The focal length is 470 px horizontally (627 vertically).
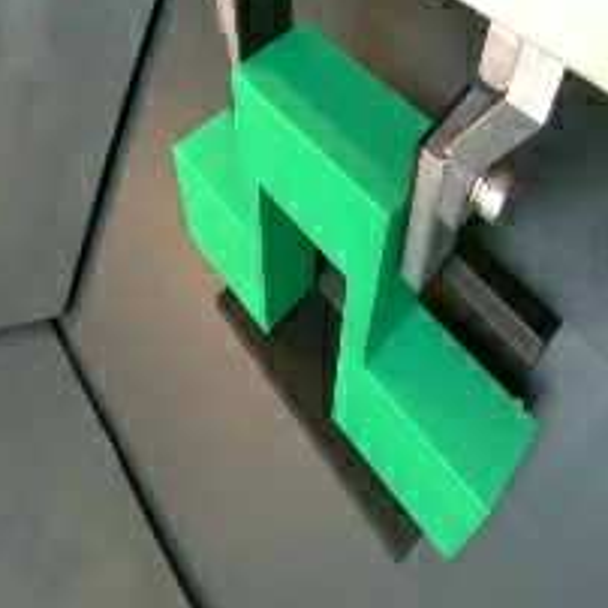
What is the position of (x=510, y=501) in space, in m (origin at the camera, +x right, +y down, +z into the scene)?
(0.084, 0.060, 0.191)

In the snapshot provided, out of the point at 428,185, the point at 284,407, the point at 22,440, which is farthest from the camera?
the point at 22,440

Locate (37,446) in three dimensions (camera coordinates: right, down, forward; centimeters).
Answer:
(-19.0, 7.6, 34.1)

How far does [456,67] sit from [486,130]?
0.360ft

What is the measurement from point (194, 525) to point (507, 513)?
191mm

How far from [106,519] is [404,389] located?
246 millimetres

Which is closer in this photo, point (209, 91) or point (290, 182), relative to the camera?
point (290, 182)

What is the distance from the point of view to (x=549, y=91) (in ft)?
0.286

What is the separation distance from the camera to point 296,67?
0.143 m

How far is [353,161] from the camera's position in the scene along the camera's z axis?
0.125 m

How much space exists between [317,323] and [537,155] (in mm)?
107

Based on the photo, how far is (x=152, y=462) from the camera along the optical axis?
1.058 feet

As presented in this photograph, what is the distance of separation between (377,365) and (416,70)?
105 millimetres

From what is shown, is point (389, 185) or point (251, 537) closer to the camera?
point (389, 185)

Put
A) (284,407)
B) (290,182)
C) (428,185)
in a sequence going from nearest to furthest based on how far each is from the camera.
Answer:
(428,185) → (290,182) → (284,407)

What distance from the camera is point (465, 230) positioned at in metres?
0.188

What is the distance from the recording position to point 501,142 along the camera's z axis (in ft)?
0.313

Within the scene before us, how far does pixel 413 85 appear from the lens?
0.204 meters

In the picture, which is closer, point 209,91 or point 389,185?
point 389,185

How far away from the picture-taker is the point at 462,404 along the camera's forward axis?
0.507 feet

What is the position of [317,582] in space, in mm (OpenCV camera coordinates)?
(7, 108, 249)

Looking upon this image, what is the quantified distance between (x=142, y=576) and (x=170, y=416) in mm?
76

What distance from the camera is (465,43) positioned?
0.190 m
